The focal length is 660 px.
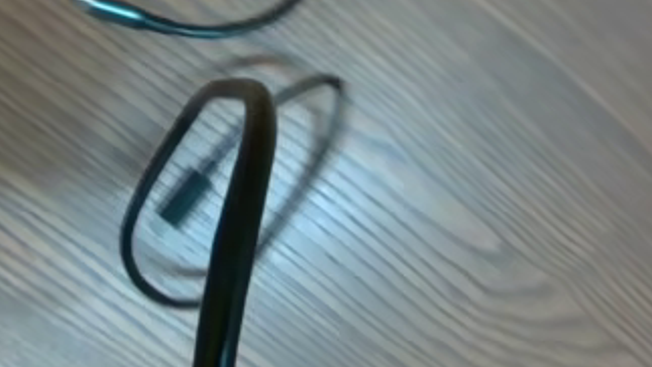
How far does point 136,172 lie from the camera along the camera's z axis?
28.6 centimetres

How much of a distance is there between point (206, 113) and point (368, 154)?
0.08 metres

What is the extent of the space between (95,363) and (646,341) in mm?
306

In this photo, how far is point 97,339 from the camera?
0.952ft

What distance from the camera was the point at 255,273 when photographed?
314 millimetres

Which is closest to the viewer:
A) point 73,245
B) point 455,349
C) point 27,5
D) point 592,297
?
point 27,5

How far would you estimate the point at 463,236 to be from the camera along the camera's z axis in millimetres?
351

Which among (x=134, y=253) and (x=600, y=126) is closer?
(x=134, y=253)

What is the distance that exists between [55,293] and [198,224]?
0.237 feet

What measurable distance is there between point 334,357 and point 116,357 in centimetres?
10.9

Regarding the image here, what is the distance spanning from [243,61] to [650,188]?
237 millimetres

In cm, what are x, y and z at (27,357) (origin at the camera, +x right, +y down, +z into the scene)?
(-13.5, 8.0, 28.0)

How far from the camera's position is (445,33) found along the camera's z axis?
33.2cm

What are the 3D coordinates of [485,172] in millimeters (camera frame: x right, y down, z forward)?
(78, -6, 351)

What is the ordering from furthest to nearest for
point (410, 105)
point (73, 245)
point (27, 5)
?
1. point (410, 105)
2. point (73, 245)
3. point (27, 5)

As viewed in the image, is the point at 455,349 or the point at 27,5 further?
the point at 455,349

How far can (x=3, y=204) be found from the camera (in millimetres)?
267

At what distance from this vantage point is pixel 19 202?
27.0cm

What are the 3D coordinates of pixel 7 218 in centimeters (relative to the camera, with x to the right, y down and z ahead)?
(-13.9, 1.5, 26.9)

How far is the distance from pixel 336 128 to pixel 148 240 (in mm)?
103

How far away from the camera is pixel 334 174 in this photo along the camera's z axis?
321 millimetres

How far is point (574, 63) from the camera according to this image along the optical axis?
1.182ft

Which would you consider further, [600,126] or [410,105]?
[600,126]
